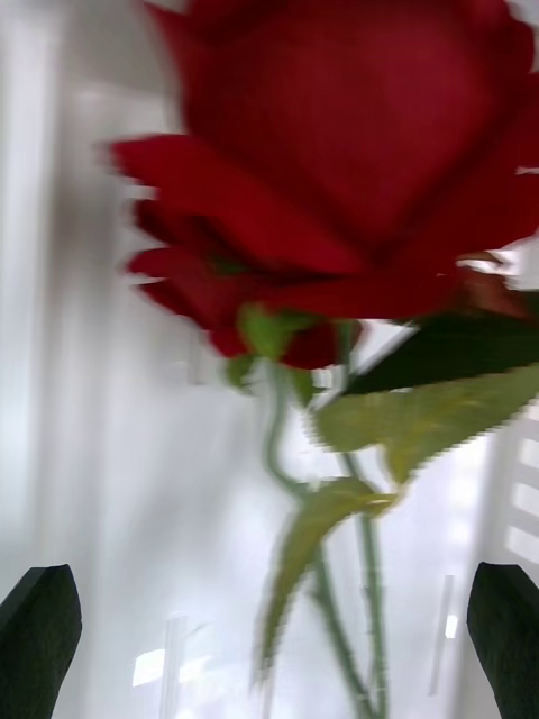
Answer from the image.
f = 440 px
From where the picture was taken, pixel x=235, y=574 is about 20.2cm away.
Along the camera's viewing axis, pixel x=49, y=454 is 16.9cm out.
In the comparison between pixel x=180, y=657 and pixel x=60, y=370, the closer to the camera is pixel x=60, y=370.
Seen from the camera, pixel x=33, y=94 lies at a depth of 15.8cm.
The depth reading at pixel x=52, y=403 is 16.8cm.
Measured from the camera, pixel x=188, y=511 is 19.1cm away.
